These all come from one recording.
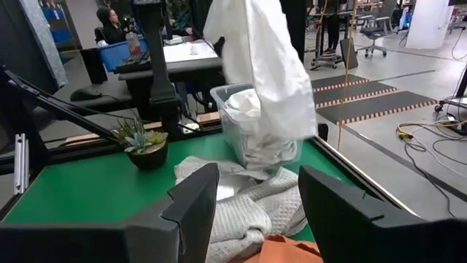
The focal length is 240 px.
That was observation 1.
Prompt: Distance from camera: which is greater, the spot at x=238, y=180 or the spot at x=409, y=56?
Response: I'd go with the spot at x=409, y=56.

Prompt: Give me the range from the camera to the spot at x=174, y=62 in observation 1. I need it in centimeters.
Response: Roughly 106.6 centimeters from the viewpoint.

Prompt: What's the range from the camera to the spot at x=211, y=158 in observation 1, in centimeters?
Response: Maybe 63.1 centimeters.

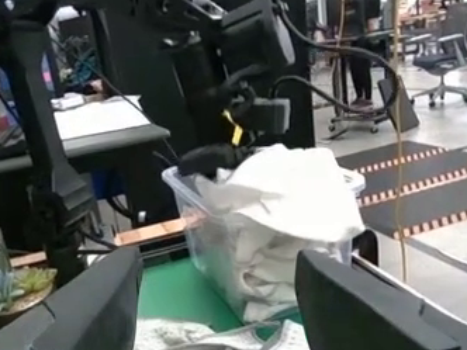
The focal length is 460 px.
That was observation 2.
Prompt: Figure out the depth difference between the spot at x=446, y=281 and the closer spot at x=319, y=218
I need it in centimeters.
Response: By about 171.3 centimeters.

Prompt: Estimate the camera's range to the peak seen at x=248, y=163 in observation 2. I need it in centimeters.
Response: 49.7 centimeters or so.

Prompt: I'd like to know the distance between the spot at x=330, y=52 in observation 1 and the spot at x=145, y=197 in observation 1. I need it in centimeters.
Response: About 544.2 centimeters, straight-line.

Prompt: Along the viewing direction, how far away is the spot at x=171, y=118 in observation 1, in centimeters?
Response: Its depth is about 71.6 centimeters.

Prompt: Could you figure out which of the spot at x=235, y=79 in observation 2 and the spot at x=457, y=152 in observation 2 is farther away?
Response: The spot at x=457, y=152 in observation 2 is the farther one.

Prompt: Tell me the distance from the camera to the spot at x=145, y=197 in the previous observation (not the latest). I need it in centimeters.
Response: Close to 51.3 centimeters.

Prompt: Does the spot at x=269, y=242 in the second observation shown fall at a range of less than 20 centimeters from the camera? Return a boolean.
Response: False

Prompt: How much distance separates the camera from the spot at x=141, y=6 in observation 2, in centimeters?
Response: 50.8 centimeters.

